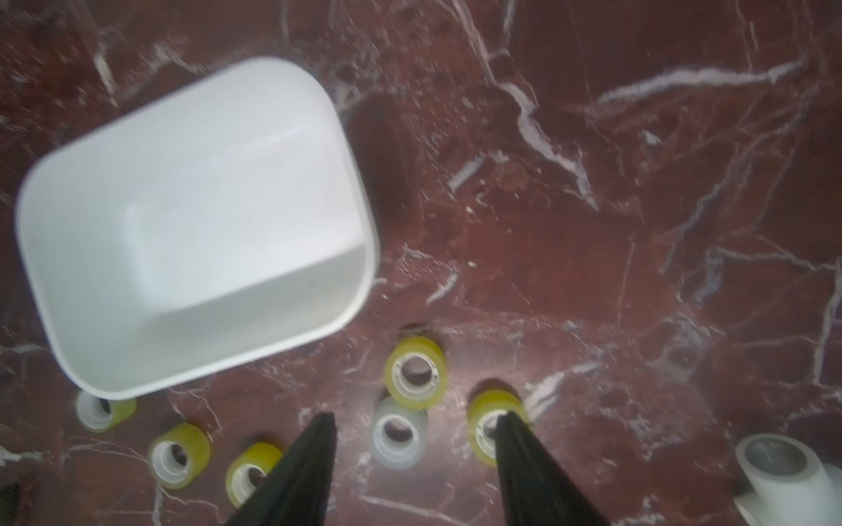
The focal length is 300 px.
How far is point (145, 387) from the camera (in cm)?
20.0
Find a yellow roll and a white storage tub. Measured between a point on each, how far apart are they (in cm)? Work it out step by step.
Yellow roll: at (261, 455), depth ≈ 25.4 cm
White storage tub: at (197, 236), depth ≈ 25.9 cm
Gap across the image ≈ 18.6 cm
Depth gap = 25.9 - 25.4 = 0.5 cm
Distance = √(gap across the image² + depth gap²) = √(18.6² + 0.5²) = 18.6 cm
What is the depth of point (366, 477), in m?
0.255
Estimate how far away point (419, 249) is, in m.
0.240
